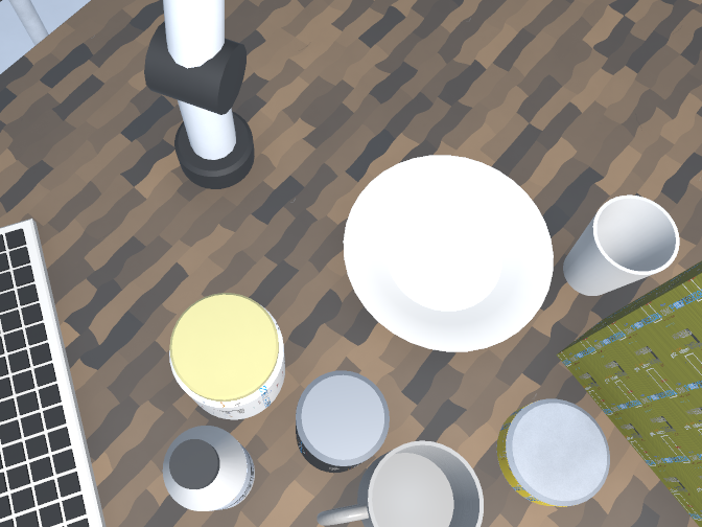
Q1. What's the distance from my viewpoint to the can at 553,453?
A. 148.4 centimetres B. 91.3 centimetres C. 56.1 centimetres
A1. C

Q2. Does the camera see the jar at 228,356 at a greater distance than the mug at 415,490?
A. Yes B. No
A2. B

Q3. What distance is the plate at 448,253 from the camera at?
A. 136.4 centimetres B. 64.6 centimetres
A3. B

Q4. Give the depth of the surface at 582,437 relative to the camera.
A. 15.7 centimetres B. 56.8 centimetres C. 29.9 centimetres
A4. B

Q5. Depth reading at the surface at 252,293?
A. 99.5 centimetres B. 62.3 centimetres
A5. B

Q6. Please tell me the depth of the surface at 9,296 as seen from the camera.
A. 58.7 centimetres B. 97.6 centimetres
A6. A

